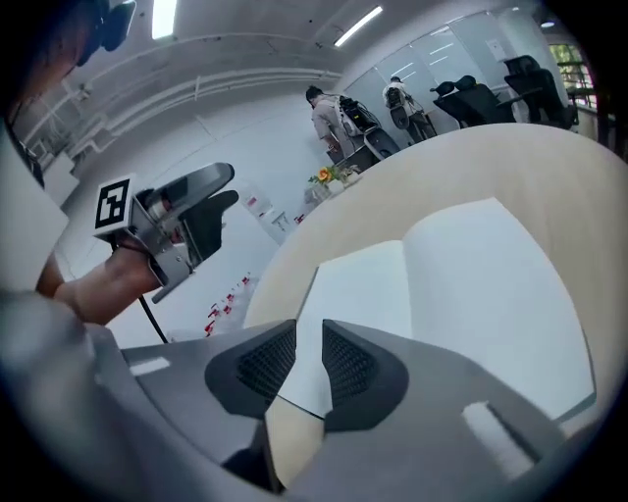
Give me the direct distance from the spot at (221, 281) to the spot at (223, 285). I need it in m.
Somewhere around 0.053 meters.

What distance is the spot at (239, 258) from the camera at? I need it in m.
I'd estimate 1.751 meters.

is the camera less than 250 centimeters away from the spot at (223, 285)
Yes

